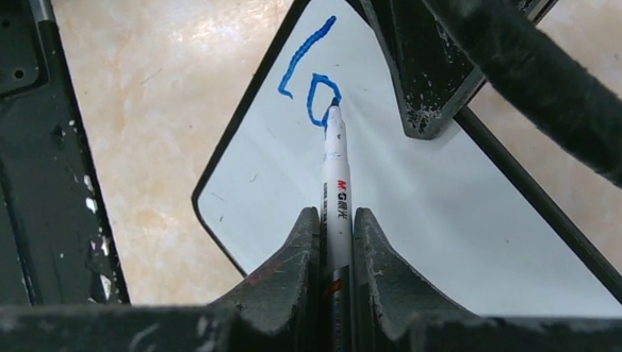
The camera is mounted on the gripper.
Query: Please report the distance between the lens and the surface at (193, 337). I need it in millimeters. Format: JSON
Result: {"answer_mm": 34}
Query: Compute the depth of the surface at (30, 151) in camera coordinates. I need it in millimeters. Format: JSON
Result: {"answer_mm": 361}
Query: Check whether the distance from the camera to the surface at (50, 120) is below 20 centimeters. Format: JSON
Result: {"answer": false}
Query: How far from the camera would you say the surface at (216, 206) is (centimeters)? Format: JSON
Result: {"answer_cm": 30.1}
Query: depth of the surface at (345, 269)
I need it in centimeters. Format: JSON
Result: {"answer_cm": 10.1}
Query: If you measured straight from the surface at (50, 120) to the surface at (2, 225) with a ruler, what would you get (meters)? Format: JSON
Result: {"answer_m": 0.083}
